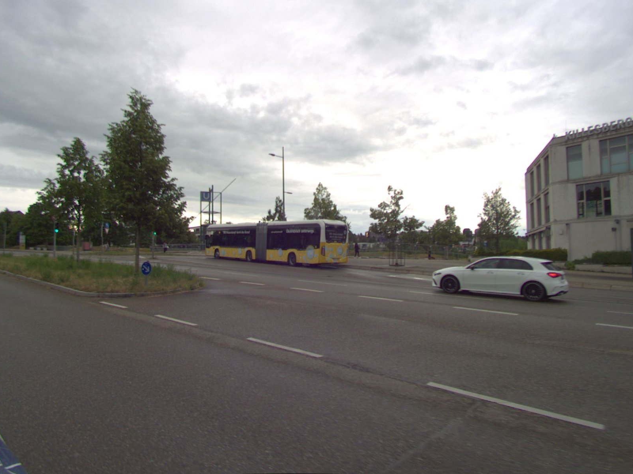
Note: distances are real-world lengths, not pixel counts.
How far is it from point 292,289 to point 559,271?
8.71 m

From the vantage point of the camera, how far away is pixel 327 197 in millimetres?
34435

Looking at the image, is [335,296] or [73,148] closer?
[335,296]

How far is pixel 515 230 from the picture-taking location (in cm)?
3217

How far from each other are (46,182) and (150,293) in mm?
13010

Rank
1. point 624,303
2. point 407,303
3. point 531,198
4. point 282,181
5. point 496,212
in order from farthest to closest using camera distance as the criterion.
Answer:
point 531,198
point 282,181
point 496,212
point 624,303
point 407,303

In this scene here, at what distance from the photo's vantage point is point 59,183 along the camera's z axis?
18.7m

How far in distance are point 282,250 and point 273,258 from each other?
129 cm

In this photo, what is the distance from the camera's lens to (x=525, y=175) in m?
56.8

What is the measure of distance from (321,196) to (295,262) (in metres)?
7.42

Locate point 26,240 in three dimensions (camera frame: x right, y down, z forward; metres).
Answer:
(-57.41, 0.75, 75.02)

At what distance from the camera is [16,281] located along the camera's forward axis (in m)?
15.9

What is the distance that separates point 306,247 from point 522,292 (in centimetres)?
1632

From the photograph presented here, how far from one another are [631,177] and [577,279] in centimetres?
3342

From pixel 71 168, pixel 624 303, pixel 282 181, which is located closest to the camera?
pixel 624 303

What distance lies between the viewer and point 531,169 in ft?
175

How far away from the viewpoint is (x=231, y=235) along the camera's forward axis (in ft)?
119

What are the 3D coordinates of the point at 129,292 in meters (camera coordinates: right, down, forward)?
(-5.53, 1.59, 11.34)

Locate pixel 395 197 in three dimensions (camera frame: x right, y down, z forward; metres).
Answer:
(5.60, -2.75, 28.79)

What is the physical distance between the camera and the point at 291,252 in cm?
2928

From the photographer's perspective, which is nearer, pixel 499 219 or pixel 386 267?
pixel 386 267

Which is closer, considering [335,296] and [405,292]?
[335,296]

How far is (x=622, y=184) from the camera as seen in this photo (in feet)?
126
